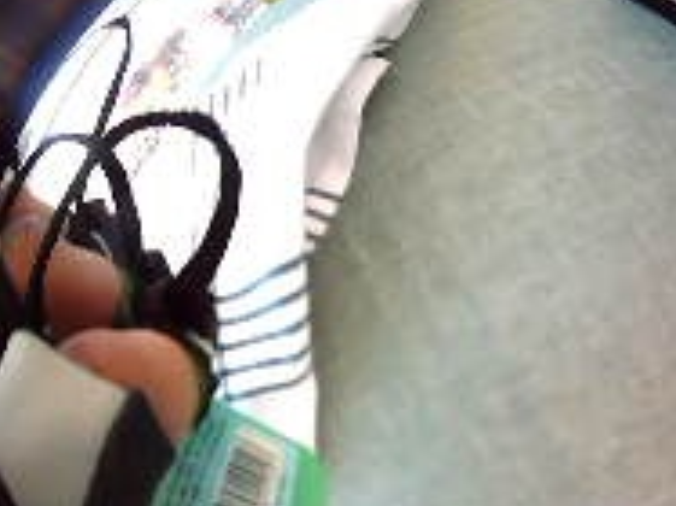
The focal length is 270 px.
Query: Next, the distance between pixel column 605, row 186 and pixel column 641, row 290. (Unit: millimetres) Answer in JSON.
Result: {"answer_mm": 52}
Query: Give me the depth of pixel column 450, row 240. (Unit: millimetres) Answer in JSON.
Result: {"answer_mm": 131}
Query: Which has the larger distance to the camera, pixel column 446, row 406 or pixel column 641, row 290? Answer in JSON.
Result: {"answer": "pixel column 446, row 406"}
Query: what is distance of pixel column 605, row 186 to the camera
(Unit: millimetres) Answer in JSON.
Result: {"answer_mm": 88}
